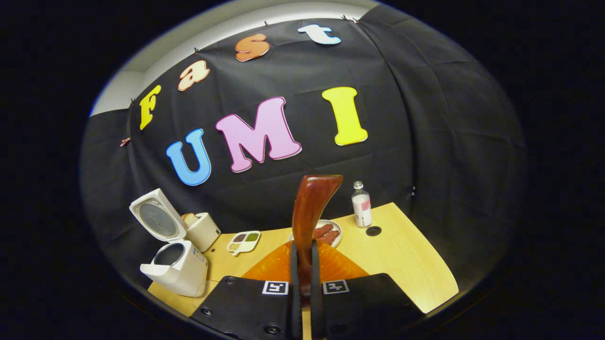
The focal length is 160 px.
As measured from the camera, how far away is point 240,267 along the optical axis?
43.2 centimetres

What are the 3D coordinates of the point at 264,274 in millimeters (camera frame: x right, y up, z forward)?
(-25, -75, 76)

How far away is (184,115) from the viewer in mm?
611

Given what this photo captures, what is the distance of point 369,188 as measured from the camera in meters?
0.697

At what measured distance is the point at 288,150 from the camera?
2.180ft

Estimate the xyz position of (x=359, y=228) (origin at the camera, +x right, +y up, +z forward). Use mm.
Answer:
(206, -229, 494)

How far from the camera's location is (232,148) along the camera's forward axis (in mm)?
668

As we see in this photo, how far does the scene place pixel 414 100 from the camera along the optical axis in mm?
503

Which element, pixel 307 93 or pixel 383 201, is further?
pixel 383 201

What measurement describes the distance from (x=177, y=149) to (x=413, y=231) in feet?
3.925

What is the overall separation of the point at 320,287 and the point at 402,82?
2.953ft

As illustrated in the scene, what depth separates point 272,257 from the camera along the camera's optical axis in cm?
10.1

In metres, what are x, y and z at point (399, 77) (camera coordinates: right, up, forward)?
(0.502, 0.570, 0.509)

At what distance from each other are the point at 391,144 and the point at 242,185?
773mm

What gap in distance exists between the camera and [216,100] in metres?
0.600

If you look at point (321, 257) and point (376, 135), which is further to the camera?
point (376, 135)

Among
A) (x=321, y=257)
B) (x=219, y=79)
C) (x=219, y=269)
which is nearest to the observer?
(x=321, y=257)

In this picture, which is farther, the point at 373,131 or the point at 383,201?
the point at 383,201

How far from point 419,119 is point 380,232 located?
23.96 inches

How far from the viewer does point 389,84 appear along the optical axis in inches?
21.93

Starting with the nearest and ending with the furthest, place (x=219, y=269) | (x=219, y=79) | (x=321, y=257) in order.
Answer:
1. (x=321, y=257)
2. (x=219, y=269)
3. (x=219, y=79)

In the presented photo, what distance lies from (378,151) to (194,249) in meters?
0.932

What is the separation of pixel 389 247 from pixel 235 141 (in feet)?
2.573
